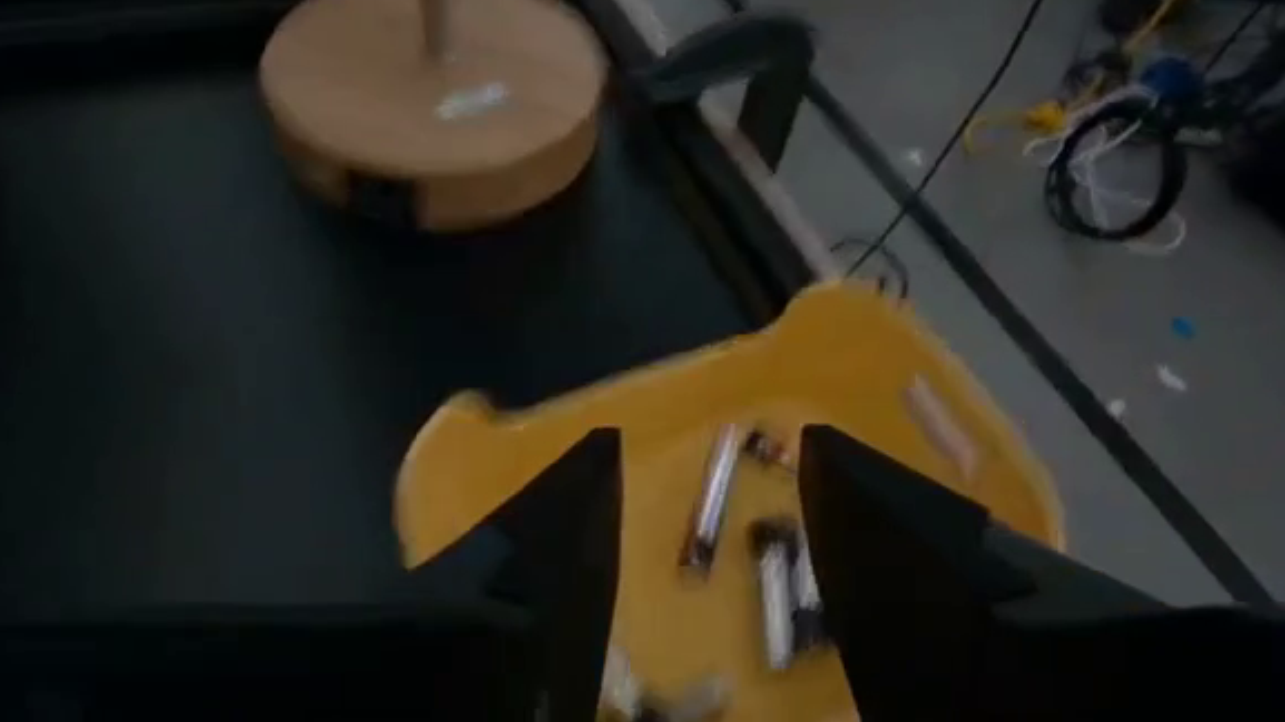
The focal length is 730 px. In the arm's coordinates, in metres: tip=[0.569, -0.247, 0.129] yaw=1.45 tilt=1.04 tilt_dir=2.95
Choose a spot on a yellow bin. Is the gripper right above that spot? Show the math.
Yellow bin: pixel (854, 402)
Spot straight below the gripper: (625, 663)
Offset right in the image ≈ 0.071 m
Offset up in the image ≈ 0.075 m
Image right, in the arm's axes = (cos(yaw), sin(yaw)) = (cos(1.45), sin(1.45)) = (0.121, 0.993)
Image up, in the arm's axes = (-sin(yaw), cos(yaw)) = (-0.993, 0.121)
Move = offset right × image right + offset up × image up = 0.071 × (0.121, 0.993) + 0.075 × (-0.993, 0.121) = (-0.066, 0.080) m
New position = tip + move = (0.569, -0.247) + (-0.066, 0.080) = (0.503, -0.167) m
Distance to move = √((-0.066)² + 0.080²) = 0.104 m
Lined up (within 0.02 m)? 0.104 ≥ 0.02, so no
